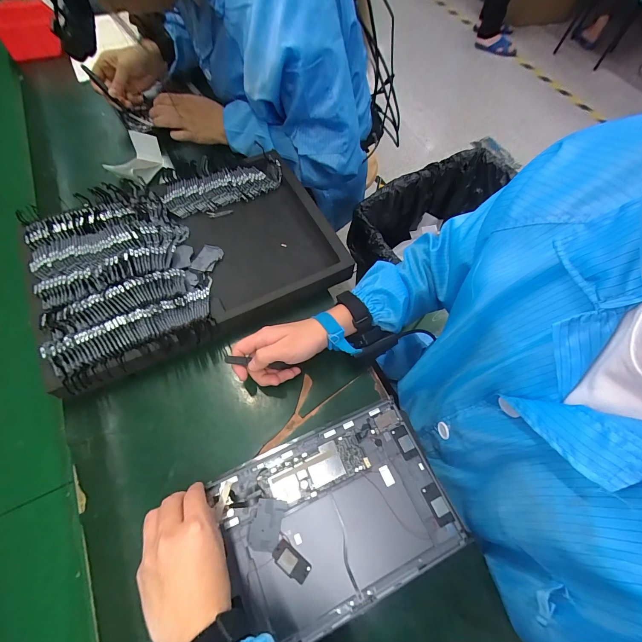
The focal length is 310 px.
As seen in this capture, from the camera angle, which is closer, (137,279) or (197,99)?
(137,279)

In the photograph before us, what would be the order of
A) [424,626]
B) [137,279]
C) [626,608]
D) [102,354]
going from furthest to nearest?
1. [137,279]
2. [102,354]
3. [424,626]
4. [626,608]

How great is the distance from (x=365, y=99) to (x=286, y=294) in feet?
2.021

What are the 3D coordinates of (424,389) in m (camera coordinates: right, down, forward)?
(0.137, 0.091, 0.410)

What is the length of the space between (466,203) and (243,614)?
3.464ft

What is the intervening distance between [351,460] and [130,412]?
28.6 cm

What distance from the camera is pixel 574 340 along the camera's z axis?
0.203 meters

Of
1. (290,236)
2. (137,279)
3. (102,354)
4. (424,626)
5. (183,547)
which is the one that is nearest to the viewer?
(183,547)

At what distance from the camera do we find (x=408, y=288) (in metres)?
0.422

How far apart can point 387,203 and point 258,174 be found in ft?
1.299

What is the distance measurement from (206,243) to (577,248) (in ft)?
1.547

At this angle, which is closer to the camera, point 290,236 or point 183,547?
point 183,547

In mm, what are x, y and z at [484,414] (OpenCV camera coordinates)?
(156, 90, 296)

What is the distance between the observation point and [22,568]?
0.337 metres

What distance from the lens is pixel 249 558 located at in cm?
31.7

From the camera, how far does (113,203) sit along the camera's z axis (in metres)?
0.494

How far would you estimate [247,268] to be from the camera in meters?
0.486

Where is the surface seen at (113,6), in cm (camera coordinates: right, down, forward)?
(-27.5, -41.8, 41.1)

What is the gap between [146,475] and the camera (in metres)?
0.369

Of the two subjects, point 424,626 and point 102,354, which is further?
point 102,354

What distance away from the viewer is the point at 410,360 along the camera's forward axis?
1.809 feet

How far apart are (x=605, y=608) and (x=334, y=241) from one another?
45.2 centimetres

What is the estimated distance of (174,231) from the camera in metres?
0.497
